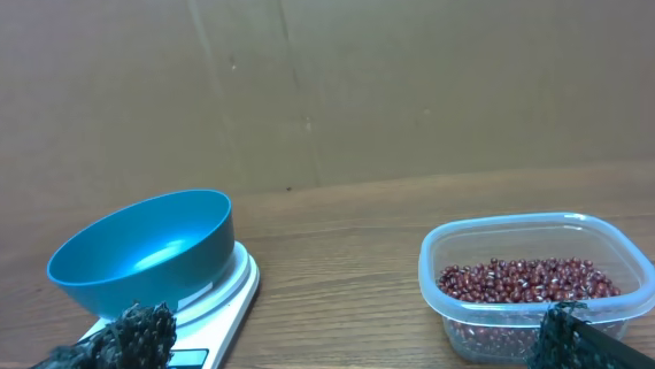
<question>What's the distance between the gripper's fingertips and the blue bowl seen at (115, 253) (centimeters)? Round it.</question>
<answer>about 41 centimetres</answer>
<question>how far is the hand from the white scale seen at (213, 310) at the finger tips
In centimeters, please. Round it.</question>
<answer>about 31 centimetres</answer>
